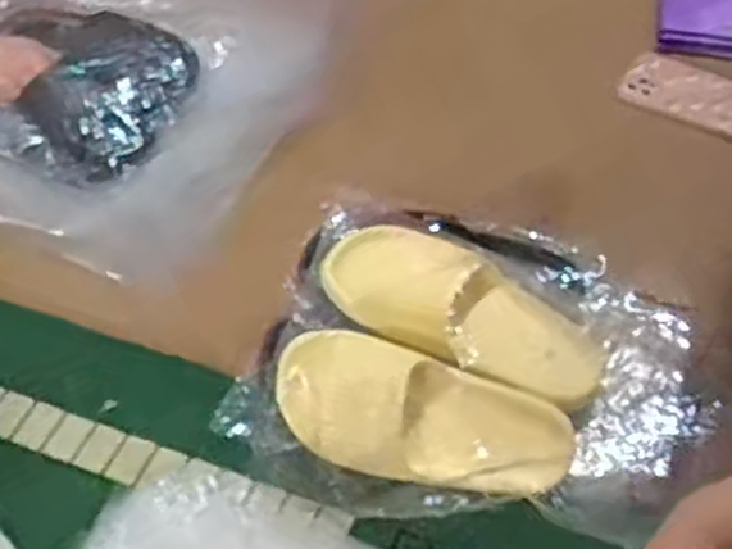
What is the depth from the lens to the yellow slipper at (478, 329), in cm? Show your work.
Opposite edges: (326, 254), (604, 367)
Real span across the line of sight ≈ 25.7 cm
Apparent span = √((604 - 326)² + (367 - 254)²) = 300 px
Focal length ≈ 950 px
Distance from the camera = focal length × real span / apparent span = 950 × 25.7 / 300 = 81.4 cm
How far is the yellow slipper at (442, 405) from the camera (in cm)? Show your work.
Opposite edges: (276, 374), (568, 472)
Real span across the line of sight ≈ 24.9 cm
Apparent span = √((568 - 276)² + (472 - 374)²) = 308 px
Distance from the camera = focal length × real span / apparent span = 950 × 24.9 / 308 = 76.8 cm
